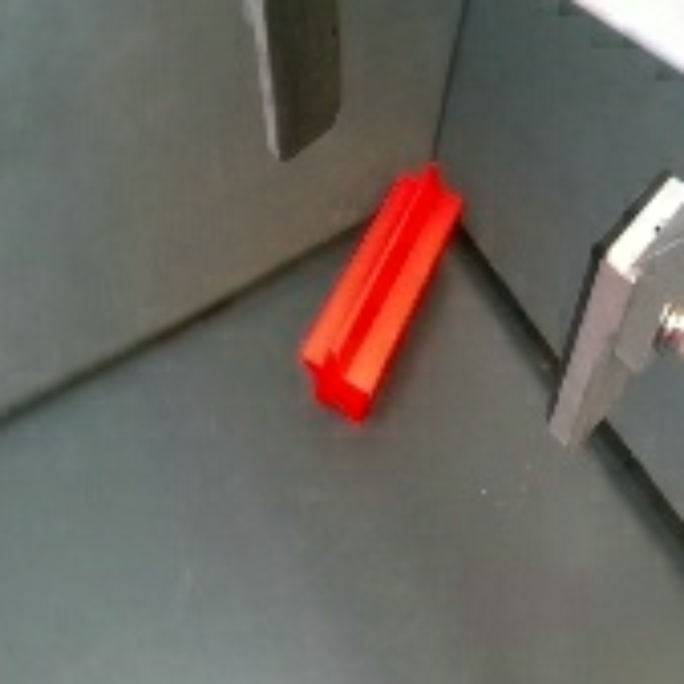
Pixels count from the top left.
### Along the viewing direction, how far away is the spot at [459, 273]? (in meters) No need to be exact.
Somewhere near 0.32 meters.

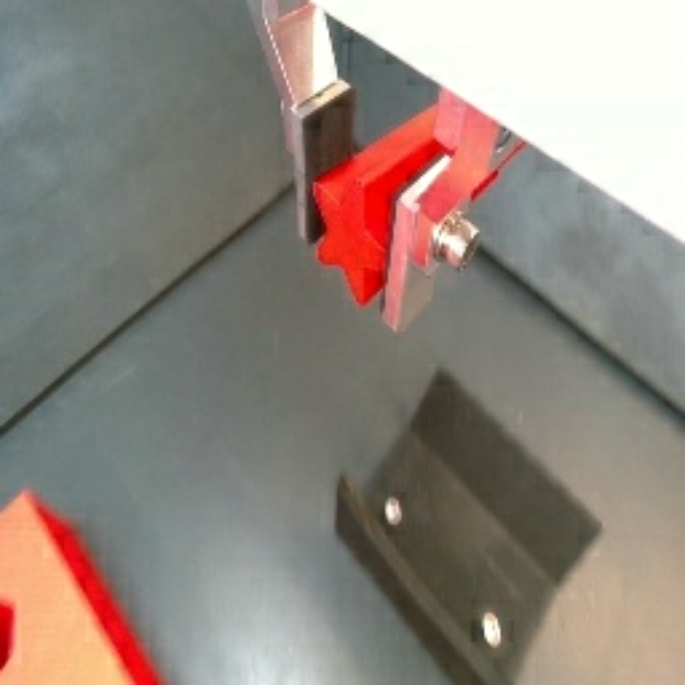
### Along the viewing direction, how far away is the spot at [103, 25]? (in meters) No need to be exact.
Somewhere near 0.31 meters.

